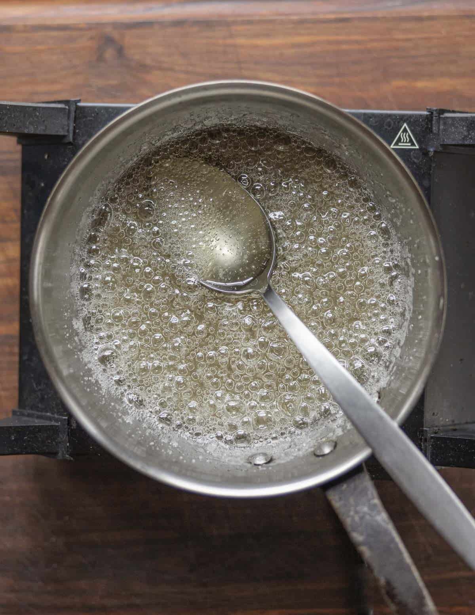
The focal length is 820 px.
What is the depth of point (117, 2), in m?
0.395
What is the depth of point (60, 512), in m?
0.387
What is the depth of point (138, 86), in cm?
38.5
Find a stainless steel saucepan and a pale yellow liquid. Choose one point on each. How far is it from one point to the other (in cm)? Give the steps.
Stainless steel saucepan: pixel (270, 457), depth ≈ 33.6 cm
Pale yellow liquid: pixel (233, 333), depth ≈ 35.4 cm
Gap across the image ≈ 5.2 cm
Depth gap = 35.4 - 33.6 = 1.8 cm
Straight-line distance = sqrt(gap across the image^2 + depth gap^2) = sqrt(5.2^2 + 1.8^2) = 5.5 cm
